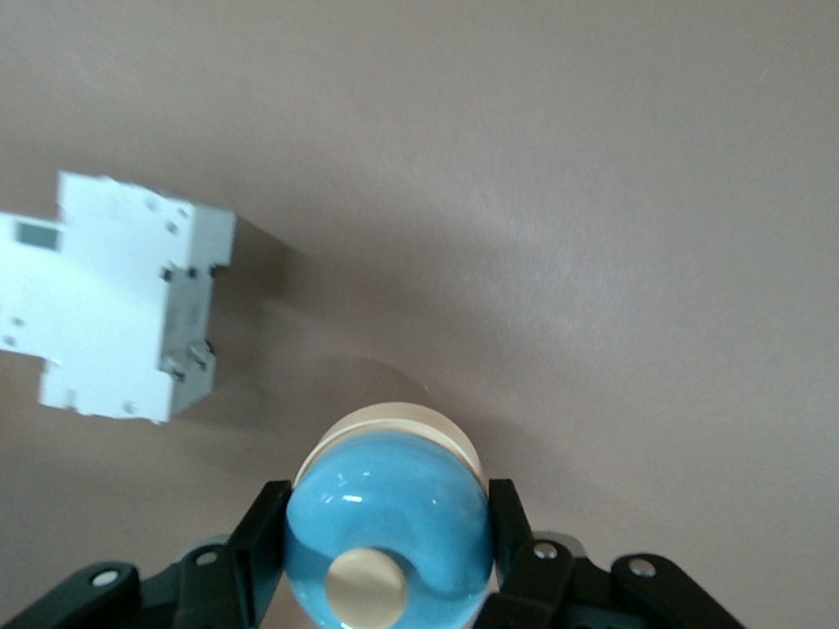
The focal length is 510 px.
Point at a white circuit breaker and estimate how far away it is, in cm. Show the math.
Pixel: (118, 308)
Edges: (89, 414), (123, 183)
Size in pixels = sqrt((123 - 89)^2 + (414 - 183)^2) = 233 px
Physical size: about 7.7 cm
Depth = focal length * physical size / size in pixels = 510 * 7.7 / 233 = 16.9 cm
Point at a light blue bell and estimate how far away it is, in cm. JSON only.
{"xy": [390, 532], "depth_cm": 12.0}
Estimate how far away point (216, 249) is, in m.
0.183
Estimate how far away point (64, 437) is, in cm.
20.4
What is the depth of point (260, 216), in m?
0.193
